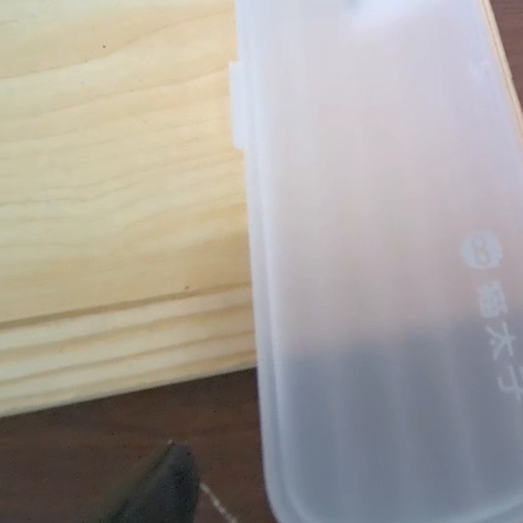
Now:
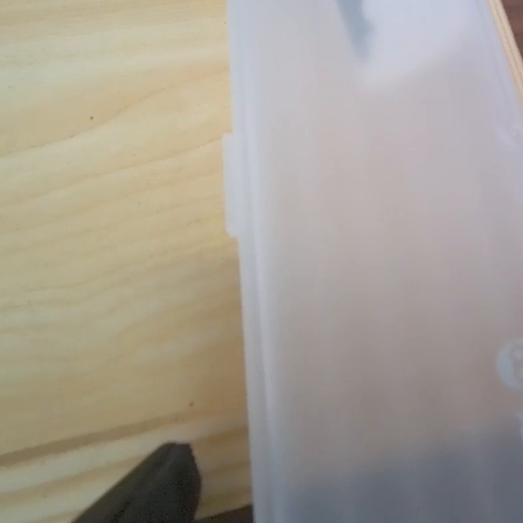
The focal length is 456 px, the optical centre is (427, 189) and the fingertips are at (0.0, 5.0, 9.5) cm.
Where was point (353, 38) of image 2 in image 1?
out of view
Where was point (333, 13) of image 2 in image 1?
out of view
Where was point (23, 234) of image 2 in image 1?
[43, 140]
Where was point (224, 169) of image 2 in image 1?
[230, 91]
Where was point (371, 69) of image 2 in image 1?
[360, 13]
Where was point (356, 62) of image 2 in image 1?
[347, 6]
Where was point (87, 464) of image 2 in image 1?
[96, 328]
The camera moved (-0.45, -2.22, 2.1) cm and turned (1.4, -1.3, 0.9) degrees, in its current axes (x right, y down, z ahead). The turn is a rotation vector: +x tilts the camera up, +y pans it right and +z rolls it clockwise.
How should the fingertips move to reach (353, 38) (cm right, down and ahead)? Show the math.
Same point in image 1: out of view, so can't triangulate
Estimated depth ≈ 12.8 cm
Right of the camera ≈ -2.1 cm
Down from the camera ≈ -4.0 cm
Offset = (right, down, depth) - fingertips = (-2.1, -4.0, 12.8) - (0.0, 5.0, 9.5) = (-2.1, -9.0, 3.3) cm
Would closing now pinch that exact spot? no
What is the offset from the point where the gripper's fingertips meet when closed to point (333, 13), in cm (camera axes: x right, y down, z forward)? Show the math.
Same point in image 1: out of view, so can't triangulate
Estimated depth ≈ 13.1 cm
Right of the camera ≈ -2.7 cm
Down from the camera ≈ -4.7 cm
Offset = (right, down, depth) - fingertips = (-2.7, -4.7, 13.1) - (0.0, 5.0, 9.5) = (-2.7, -9.7, 3.6) cm
Would closing now pinch that exact spot? no
